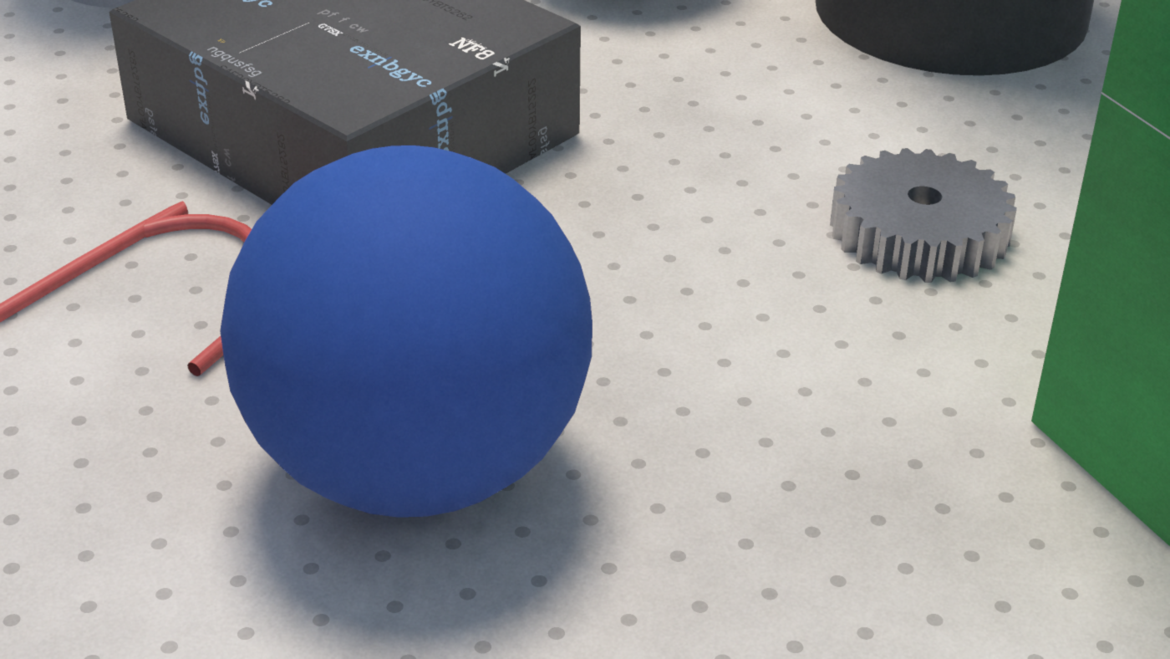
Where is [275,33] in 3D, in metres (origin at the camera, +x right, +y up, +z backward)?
(-0.073, 0.070, -0.415)

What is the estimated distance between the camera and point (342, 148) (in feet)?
1.246

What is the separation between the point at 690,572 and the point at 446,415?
5.8 centimetres

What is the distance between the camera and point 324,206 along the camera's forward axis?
0.296 m

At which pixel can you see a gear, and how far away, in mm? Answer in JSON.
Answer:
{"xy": [923, 215], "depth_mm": 394}

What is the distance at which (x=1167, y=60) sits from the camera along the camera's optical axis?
290 millimetres

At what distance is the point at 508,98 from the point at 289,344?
0.137 meters

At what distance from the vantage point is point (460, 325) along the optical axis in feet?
0.944

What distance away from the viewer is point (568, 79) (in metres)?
0.426

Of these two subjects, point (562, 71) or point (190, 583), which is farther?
point (562, 71)

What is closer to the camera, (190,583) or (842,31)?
(190,583)

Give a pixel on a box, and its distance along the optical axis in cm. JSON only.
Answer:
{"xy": [346, 80], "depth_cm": 39.7}

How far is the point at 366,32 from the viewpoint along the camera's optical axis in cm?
41.5

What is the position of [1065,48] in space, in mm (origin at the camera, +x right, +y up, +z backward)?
(129, 75, -472)

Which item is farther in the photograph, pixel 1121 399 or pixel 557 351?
pixel 1121 399

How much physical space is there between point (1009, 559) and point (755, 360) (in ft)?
0.235

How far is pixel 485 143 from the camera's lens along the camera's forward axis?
1.354ft

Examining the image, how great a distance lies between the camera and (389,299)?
28.6cm

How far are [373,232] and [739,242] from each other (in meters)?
0.133
